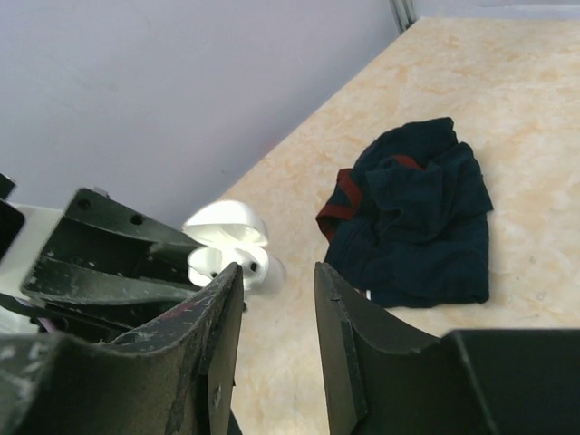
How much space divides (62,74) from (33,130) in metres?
0.10

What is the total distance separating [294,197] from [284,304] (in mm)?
188

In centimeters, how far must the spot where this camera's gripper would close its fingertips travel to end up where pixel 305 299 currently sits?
30.5

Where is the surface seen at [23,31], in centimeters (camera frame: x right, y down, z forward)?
(-37.3, -26.5, 49.2)

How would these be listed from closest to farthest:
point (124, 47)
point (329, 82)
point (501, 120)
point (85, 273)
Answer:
point (85, 273) < point (501, 120) < point (124, 47) < point (329, 82)

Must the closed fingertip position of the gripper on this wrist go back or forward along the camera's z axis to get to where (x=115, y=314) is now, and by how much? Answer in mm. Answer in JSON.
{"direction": "forward", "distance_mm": 51}

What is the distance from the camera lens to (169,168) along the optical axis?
685 millimetres

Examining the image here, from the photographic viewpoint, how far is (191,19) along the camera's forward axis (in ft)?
1.93

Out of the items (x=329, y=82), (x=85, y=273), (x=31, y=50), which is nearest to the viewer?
(x=85, y=273)

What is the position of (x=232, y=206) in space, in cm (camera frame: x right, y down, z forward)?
(-2.6, -0.7, 16.3)

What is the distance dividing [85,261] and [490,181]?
1.374ft

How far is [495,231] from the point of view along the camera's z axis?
376mm

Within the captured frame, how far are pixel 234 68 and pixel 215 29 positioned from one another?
0.236 feet

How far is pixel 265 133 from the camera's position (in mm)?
752

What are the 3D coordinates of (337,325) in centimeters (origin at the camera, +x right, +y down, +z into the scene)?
(1.2, 2.7, 9.1)

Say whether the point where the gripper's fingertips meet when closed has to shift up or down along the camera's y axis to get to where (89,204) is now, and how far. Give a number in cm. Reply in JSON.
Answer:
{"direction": "up", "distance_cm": 3.0}

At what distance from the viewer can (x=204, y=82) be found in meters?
0.64

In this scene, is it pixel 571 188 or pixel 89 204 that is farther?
pixel 571 188

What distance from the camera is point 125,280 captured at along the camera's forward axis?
0.19 meters

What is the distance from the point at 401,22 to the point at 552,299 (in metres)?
0.68

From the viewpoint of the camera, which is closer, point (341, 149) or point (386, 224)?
point (386, 224)

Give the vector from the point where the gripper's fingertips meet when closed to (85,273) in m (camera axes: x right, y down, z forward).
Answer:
(-0.107, 0.008, 0.041)

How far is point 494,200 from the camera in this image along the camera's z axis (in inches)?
15.69

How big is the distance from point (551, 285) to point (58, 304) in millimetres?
386

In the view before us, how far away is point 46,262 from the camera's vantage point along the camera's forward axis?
0.19m

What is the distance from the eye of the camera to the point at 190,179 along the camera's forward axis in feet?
2.35
